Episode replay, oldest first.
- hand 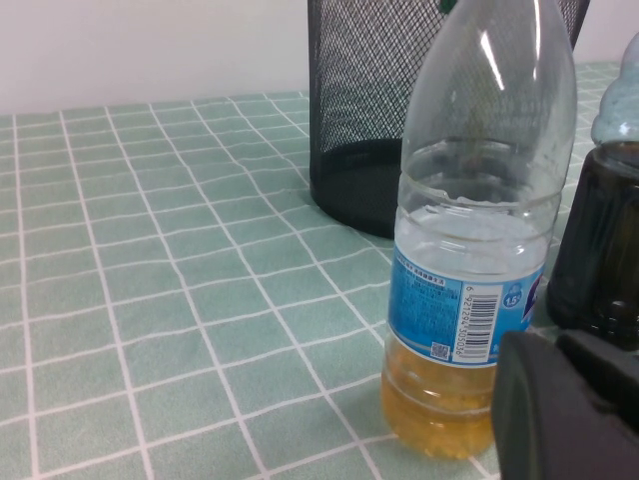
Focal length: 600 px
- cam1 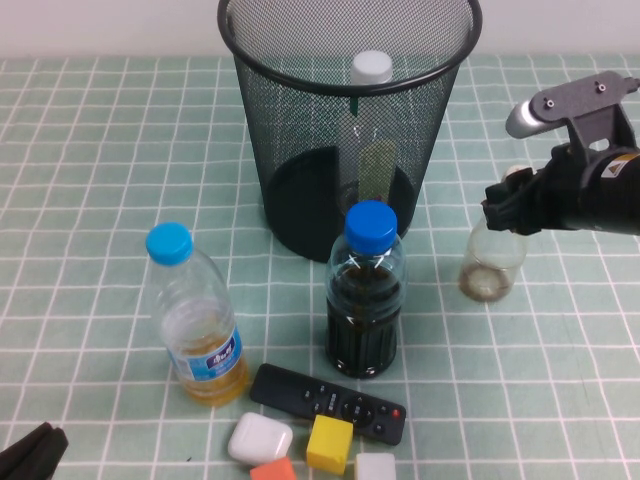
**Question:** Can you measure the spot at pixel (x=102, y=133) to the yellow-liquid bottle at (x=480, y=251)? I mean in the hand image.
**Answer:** ~49.3 cm

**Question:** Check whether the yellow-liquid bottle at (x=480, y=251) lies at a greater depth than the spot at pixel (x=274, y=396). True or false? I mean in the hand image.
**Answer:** false

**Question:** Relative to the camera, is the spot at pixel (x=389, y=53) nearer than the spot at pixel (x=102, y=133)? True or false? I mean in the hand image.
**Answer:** true

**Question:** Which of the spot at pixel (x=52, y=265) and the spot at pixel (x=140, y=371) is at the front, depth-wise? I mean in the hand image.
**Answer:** the spot at pixel (x=140, y=371)

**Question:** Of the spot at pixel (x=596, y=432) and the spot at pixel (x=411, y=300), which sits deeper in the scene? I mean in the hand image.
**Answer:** the spot at pixel (x=411, y=300)

